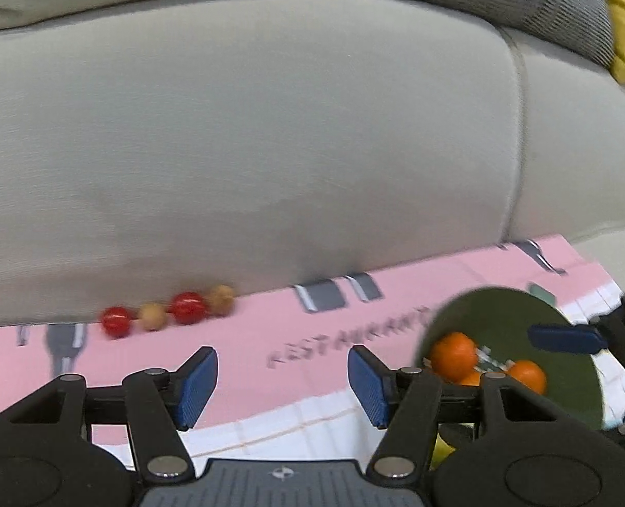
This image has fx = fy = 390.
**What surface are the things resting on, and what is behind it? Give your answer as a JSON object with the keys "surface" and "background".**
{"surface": "a pink and white printed cloth", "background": "a light grey upholstered surface, like a sofa"}

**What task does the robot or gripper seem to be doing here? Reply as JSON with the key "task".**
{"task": "picking up small round items and sorting or placing them in a bowl"}

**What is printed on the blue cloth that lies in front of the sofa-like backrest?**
The cloth is actually pink and white, and it has the word "RESTAURANT" and grey cutlery shapes printed on it.

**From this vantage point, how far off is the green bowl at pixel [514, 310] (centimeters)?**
About 30.8 centimeters

